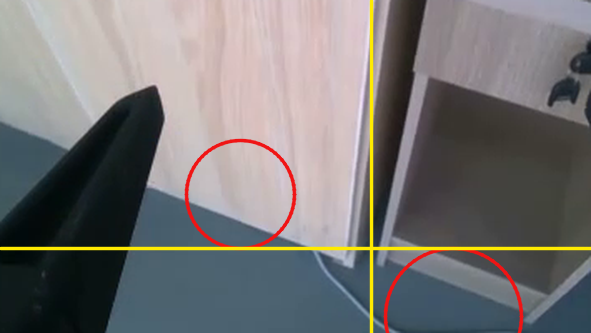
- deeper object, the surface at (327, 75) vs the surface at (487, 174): surface at (487, 174)
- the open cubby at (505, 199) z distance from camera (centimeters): 89.7
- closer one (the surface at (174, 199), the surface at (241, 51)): surface at (241, 51)
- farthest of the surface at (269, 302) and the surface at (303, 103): surface at (269, 302)
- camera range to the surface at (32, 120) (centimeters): 100.5
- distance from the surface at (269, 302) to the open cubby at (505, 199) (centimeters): 43.7
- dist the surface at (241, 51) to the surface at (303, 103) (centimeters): 9.1
